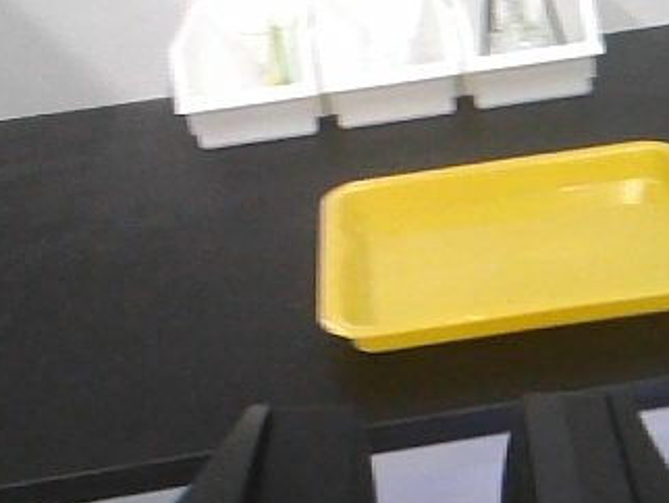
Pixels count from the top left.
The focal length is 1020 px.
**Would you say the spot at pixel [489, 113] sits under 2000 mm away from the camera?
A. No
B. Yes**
B. Yes

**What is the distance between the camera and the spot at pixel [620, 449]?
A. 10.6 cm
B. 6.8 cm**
A. 10.6 cm

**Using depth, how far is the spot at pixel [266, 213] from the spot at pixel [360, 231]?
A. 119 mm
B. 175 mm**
A. 119 mm

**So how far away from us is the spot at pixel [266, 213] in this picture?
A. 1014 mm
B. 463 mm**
A. 1014 mm

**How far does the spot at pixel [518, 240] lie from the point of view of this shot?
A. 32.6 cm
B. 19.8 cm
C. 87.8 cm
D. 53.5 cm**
C. 87.8 cm

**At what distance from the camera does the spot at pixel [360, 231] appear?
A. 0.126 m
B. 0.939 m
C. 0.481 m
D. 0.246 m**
B. 0.939 m

